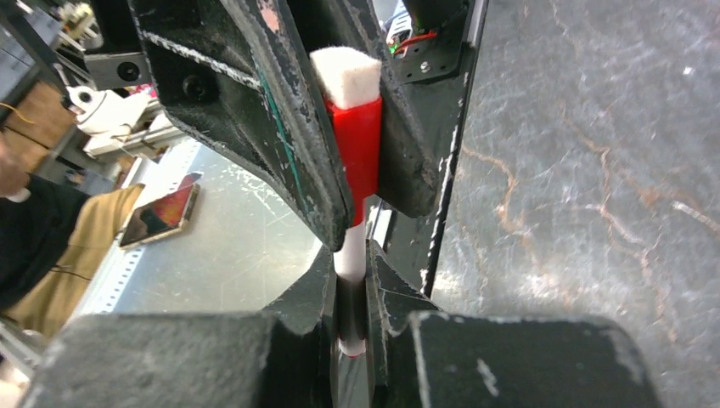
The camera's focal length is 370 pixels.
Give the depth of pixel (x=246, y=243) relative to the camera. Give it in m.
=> I'd estimate 0.428m.
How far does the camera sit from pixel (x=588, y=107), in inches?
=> Depth: 11.3in.
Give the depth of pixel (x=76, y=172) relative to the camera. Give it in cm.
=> Looks like 332.0cm.
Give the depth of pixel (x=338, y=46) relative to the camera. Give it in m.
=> About 0.072m.
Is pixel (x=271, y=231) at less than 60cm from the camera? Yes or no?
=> yes
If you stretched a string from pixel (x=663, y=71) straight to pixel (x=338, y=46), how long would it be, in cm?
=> They're about 31.1cm apart.
